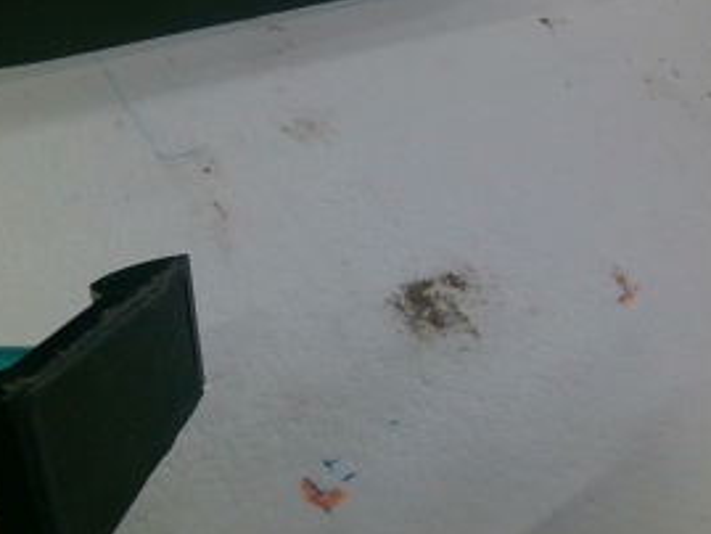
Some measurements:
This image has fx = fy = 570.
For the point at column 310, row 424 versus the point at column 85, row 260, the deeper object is the point at column 85, row 260.
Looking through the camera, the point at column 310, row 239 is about 15.7 cm away.
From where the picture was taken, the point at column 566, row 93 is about 20.8 cm away.
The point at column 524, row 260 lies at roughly 15.9 cm from the camera.
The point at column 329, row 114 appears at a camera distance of 18.8 cm.
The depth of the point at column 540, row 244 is 16.3 cm.
